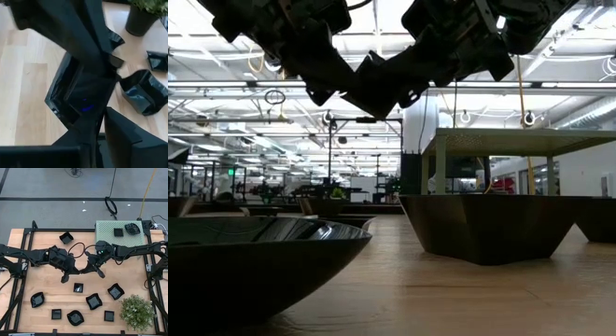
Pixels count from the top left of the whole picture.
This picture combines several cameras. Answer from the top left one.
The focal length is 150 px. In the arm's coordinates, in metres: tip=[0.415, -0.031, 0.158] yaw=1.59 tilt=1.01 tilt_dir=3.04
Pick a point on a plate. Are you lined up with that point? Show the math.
Plate: at (72, 93)
Spot straight below the gripper: (71, 157)
Error right in the image ≈ -0.019 m
Error up in the image ≈ 0.013 m
Image right, in the arm's axes = (cos(yaw), sin(yaw)) = (cos(1.59), sin(1.59)) = (-0.019, 1.000)
Image up, in the arm's axes = (-sin(yaw), cos(yaw)) = (-1.000, -0.019)
Move = error right · image right + error up · image up = -0.019 · (-0.019, 1.000) + 0.013 · (-1.000, -0.019) = (-0.013, -0.019) m
New position = tip + move = (0.415, -0.031) + (-0.013, -0.019) = (0.402, -0.050) m
Distance to move = √((-0.013)² + (-0.019)²) = 0.023 m
Lined up (within 0.02 m)? 0.023 ≥ 0.02, so no
